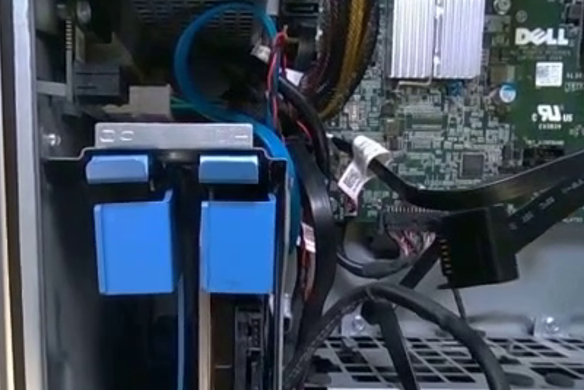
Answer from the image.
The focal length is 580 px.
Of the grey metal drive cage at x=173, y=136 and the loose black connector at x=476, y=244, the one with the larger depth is the grey metal drive cage.
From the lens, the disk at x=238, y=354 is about 17 cm away.
